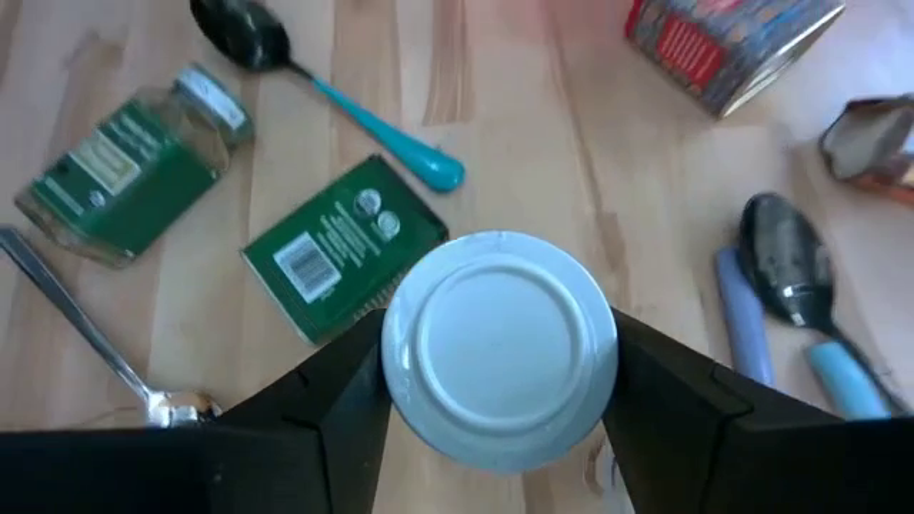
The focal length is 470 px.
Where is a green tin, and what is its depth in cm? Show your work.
Location: (343, 244)
Edge pixels: (279, 301), (420, 198)
Size in pixels = √((420 − 279)² + (301 − 198)²) = 175 px
Actual size ≈ 7.8 cm
Depth = focal length × actual size ÷ size in pixels = 470 × 7.8 ÷ 175 = 20.9 cm
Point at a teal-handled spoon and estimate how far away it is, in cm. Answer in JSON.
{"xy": [336, 99], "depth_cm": 27.1}
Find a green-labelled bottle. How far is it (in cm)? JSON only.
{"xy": [129, 163], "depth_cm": 21.8}
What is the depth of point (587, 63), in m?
0.280
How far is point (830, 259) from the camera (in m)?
0.233
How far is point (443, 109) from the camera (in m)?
0.273
